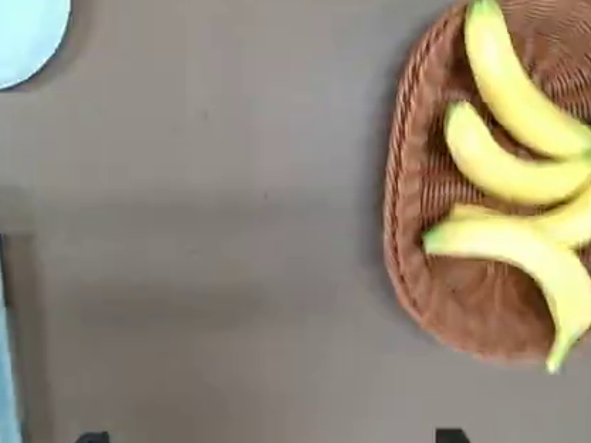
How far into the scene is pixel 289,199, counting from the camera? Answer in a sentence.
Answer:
The distance between the lens and pixel 289,199 is 55.3cm.
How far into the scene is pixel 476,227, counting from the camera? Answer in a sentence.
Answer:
The distance between the lens and pixel 476,227 is 46.3cm.
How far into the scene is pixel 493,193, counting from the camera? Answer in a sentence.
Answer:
The distance between the lens and pixel 493,193 is 49.1cm.
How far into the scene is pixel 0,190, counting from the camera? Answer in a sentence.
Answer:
The distance between the lens and pixel 0,190 is 56.9cm.
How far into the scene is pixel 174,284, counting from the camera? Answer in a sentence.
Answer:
The distance between the lens and pixel 174,284 is 57.1cm.
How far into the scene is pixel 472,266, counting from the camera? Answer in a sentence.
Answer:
The distance between the lens and pixel 472,266 is 51.7cm.
